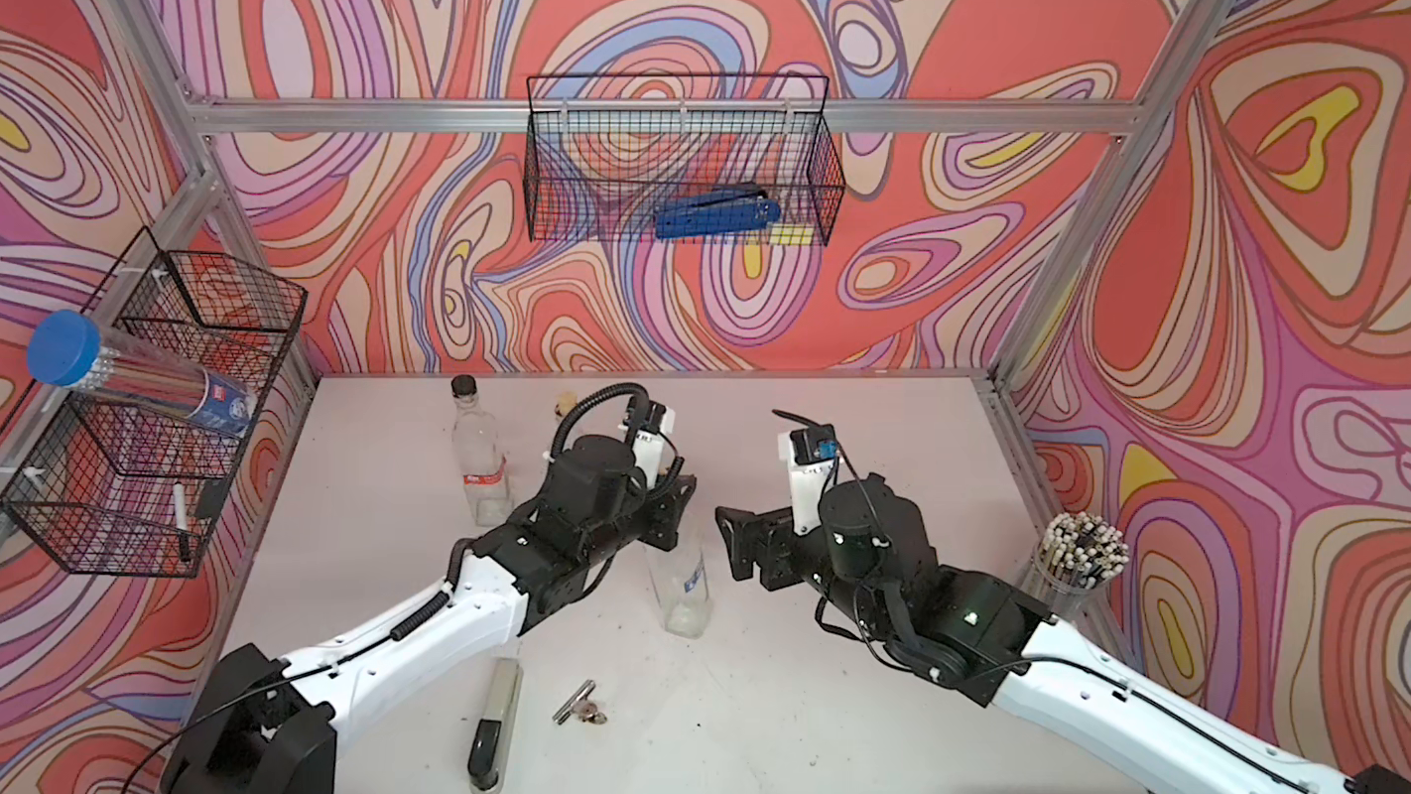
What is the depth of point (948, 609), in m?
0.521
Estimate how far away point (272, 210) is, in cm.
101.8
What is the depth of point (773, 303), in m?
1.165
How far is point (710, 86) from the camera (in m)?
0.917
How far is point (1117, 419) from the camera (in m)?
0.986
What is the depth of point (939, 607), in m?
0.529
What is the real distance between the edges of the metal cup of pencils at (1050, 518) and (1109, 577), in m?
0.082
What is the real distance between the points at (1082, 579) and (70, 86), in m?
1.185
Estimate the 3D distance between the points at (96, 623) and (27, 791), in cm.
16.3
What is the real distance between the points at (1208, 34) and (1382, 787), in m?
0.810
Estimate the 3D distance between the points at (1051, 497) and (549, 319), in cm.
84.1
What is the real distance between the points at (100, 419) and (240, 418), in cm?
13.5
